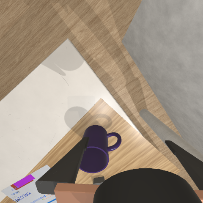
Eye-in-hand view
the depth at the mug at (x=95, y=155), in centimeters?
Roughly 24.9 centimeters from the viewpoint.
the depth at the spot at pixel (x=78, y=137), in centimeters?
Roughly 28.5 centimeters from the viewpoint.
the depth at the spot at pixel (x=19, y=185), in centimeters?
Roughly 34.2 centimeters from the viewpoint.
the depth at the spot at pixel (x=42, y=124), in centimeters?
Roughly 27.7 centimeters from the viewpoint.
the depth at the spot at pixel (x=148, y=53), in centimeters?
Roughly 50.9 centimeters from the viewpoint.
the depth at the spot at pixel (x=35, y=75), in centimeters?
Roughly 24.1 centimeters from the viewpoint.
